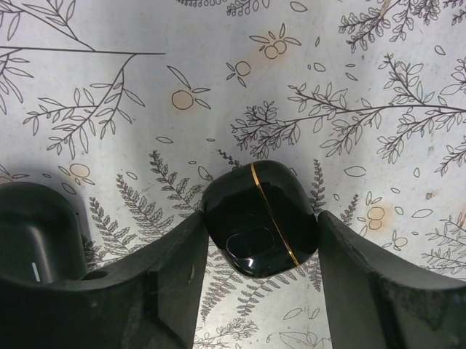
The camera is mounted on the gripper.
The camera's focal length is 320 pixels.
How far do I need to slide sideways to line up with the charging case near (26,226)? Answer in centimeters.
My estimate is 9.2 cm to the left.
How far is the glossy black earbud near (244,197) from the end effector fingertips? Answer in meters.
Estimated at 0.025 m.
